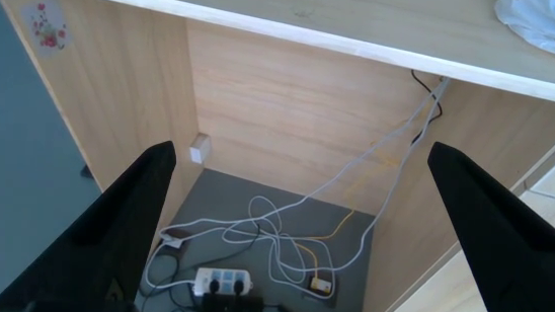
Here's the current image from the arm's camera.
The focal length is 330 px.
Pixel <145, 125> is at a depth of 86cm.
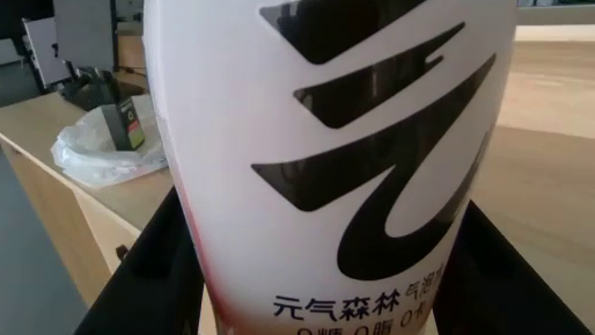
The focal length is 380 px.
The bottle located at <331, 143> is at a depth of 6cm.
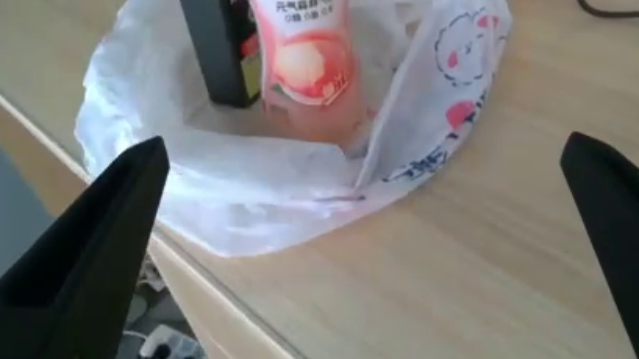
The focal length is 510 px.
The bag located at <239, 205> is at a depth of 25cm.
